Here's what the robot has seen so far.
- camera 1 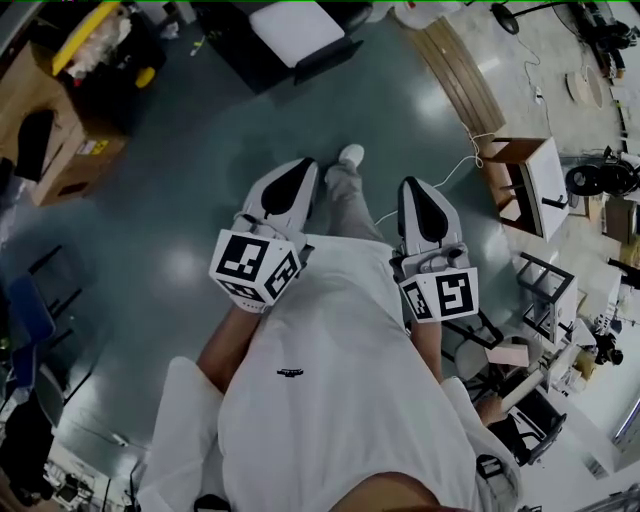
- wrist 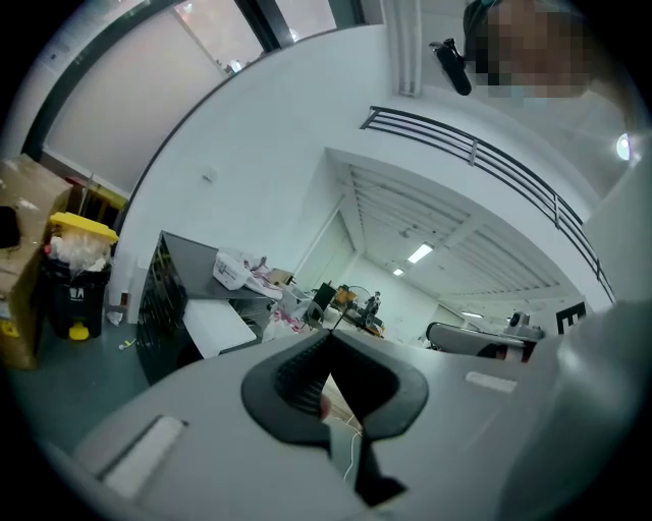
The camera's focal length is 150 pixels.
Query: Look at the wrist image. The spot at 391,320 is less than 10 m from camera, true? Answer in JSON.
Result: {"estimate": true}
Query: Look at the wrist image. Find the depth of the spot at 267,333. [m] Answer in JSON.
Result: {"estimate_m": 1.20}
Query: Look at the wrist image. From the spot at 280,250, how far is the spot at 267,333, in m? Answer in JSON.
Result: {"estimate_m": 1.10}
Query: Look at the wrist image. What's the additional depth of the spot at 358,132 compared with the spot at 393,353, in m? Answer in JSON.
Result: {"estimate_m": 1.47}
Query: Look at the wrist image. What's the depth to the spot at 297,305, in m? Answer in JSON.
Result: {"estimate_m": 2.04}
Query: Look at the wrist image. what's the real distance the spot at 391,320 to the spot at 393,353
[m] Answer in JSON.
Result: {"estimate_m": 6.21}
